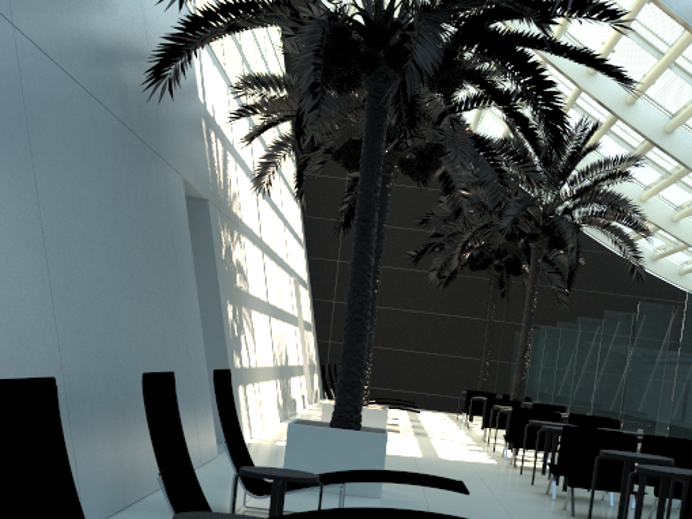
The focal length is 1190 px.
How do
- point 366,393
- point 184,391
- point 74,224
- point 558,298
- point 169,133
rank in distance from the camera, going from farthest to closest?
1. point 558,298
2. point 366,393
3. point 169,133
4. point 184,391
5. point 74,224

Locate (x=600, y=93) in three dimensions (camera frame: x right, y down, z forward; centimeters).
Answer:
(507, -324, 2451)

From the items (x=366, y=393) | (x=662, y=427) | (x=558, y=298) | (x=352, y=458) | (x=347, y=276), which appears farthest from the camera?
(x=347, y=276)

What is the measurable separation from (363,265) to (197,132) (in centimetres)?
473

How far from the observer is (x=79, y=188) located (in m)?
9.29

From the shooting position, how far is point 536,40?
12.4 metres

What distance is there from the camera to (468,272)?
3700 centimetres

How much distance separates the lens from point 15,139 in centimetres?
782

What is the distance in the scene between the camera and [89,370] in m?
8.71

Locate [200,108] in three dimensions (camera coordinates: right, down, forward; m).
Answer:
(-1.93, -1.96, 16.87)

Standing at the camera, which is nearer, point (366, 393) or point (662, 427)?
point (662, 427)

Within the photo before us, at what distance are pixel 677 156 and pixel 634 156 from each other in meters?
0.99

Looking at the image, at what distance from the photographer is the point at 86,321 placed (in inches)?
348

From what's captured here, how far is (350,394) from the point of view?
12.2m

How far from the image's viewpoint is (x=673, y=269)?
36.3 metres

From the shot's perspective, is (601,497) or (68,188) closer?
(68,188)

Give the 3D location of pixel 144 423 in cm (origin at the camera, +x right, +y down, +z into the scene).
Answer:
(-174, 141, 1031)

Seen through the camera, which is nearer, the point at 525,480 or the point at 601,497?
the point at 601,497

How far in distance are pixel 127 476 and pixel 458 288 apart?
92.2ft

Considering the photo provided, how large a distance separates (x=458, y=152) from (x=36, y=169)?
9.10 meters

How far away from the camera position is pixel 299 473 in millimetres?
8259

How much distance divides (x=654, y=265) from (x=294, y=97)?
70.5 ft

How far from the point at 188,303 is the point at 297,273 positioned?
1828 centimetres
